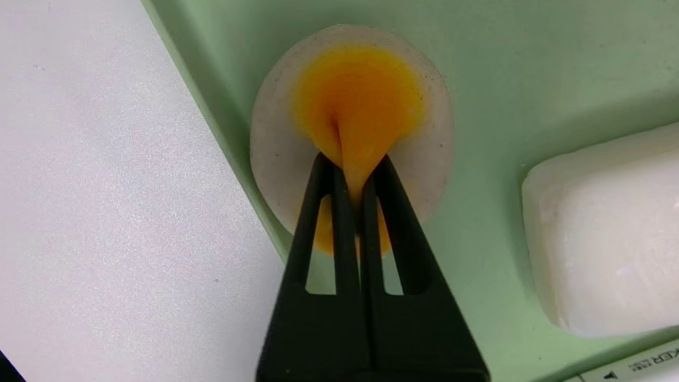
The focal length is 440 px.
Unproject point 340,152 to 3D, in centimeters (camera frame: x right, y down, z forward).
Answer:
(0.0, -0.9, 10.3)

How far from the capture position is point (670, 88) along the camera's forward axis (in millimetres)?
146

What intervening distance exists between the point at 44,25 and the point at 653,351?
9.93 inches

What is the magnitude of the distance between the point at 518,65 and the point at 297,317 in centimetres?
11.4

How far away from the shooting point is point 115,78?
0.466ft

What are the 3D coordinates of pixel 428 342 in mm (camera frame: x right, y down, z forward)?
(13, 23, 68)

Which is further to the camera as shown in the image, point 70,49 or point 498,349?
point 498,349

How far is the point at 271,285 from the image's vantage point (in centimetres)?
17.2

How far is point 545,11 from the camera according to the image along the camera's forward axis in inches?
5.36

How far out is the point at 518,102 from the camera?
0.480 ft

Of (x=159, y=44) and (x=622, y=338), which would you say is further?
(x=622, y=338)

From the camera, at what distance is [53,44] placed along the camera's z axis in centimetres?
13.7

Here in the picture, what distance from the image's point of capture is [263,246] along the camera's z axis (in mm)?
166

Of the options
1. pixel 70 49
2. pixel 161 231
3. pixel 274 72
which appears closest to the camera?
pixel 274 72

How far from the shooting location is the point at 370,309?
74mm

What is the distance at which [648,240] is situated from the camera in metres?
0.14

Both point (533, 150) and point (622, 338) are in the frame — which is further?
point (622, 338)

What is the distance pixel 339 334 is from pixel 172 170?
109mm

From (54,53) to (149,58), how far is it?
0.03 m

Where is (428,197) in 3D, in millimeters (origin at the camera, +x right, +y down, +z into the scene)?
(25, 2, 128)

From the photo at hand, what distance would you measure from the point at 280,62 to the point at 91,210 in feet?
0.32

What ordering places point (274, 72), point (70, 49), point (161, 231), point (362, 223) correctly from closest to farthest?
point (362, 223) < point (274, 72) < point (70, 49) < point (161, 231)
